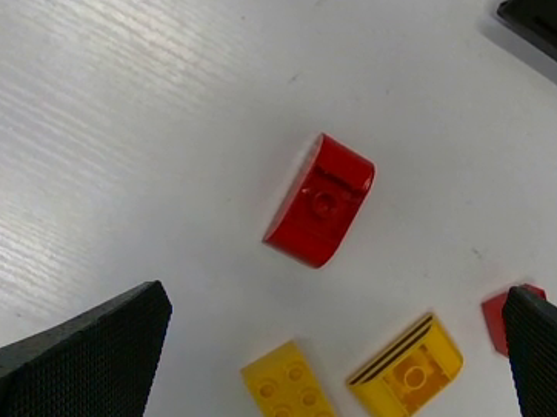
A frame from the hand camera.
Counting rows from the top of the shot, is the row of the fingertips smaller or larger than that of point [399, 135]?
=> Larger
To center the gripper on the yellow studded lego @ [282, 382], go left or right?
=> Left
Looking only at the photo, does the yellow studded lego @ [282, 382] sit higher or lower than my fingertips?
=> Lower
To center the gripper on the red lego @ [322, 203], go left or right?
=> Left
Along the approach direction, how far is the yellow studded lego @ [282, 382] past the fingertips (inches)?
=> 1.9 in
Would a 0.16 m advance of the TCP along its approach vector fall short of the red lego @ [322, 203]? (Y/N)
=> N
